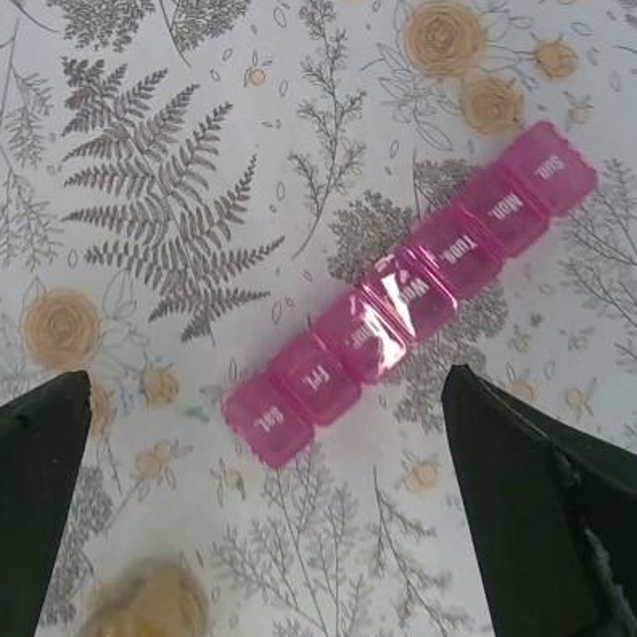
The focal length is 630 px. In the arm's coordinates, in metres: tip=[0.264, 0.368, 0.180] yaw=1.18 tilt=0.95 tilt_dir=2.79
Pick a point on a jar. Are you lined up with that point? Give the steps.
Jar: at (145, 634)
Spot straight below the gripper: (284, 370)
Error right in the image ≈ -0.054 m
Error up in the image ≈ -0.105 m
Image right, in the arm's axes = (cos(yaw), sin(yaw)) = (cos(1.18), sin(1.18)) = (0.381, 0.925)
Image up, in the arm's axes = (-sin(yaw), cos(yaw)) = (-0.925, 0.381)
Move = error right · image right + error up · image up = -0.054 · (0.381, 0.925) + (-0.105) · (-0.925, 0.381) = (0.077, -0.090) m
Target = tip + move = (0.264, 0.368) + (0.077, -0.090) = (0.341, 0.278) m
Length of the move = √(0.077² + (-0.090)²) = 0.118 m
Lined up (within 0.02 m)? 0.118 ≥ 0.02, so no
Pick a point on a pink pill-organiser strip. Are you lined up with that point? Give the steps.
Pink pill-organiser strip: at (452, 256)
Spot straight below the gripper: (284, 370)
Error right in the image ≈ 0.075 m
Error up in the image ≈ 0.051 m
Image right, in the arm's axes = (cos(yaw), sin(yaw)) = (cos(1.18), sin(1.18)) = (0.381, 0.925)
Image up, in the arm's axes = (-sin(yaw), cos(yaw)) = (-0.925, 0.381)
Move = error right · image right + error up · image up = 0.075 · (0.381, 0.925) + 0.051 · (-0.925, 0.381) = (-0.019, 0.089) m
Target = tip + move = (0.264, 0.368) + (-0.019, 0.089) = (0.245, 0.457) m
Length of the move = √((-0.019)² + 0.089²) = 0.091 m
Lined up (within 0.02 m)? 0.091 ≥ 0.02, so no
